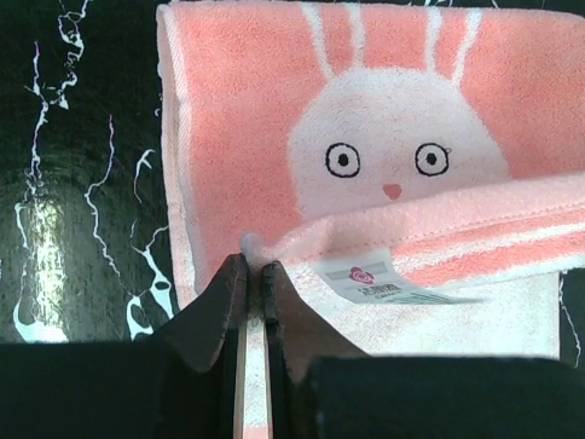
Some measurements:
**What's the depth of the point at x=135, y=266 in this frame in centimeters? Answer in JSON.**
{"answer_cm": 24.0}

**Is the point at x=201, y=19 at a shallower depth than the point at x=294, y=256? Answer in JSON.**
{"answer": false}

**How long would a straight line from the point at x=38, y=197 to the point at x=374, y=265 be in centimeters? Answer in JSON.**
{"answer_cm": 16.4}

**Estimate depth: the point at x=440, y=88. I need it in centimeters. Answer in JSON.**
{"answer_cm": 26.4}

